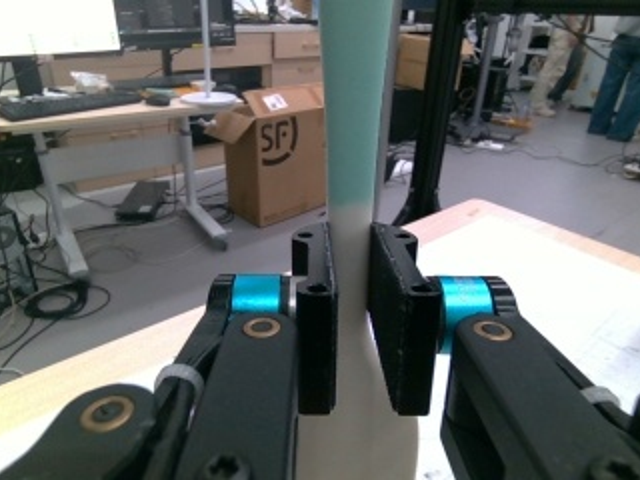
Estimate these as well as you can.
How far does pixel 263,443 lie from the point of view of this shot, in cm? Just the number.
4.8
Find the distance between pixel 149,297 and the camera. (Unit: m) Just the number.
1.595
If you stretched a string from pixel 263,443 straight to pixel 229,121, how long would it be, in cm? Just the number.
198.4
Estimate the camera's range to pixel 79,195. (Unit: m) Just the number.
2.372
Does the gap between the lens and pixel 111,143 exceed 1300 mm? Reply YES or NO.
YES
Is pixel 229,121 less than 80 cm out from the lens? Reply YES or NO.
NO
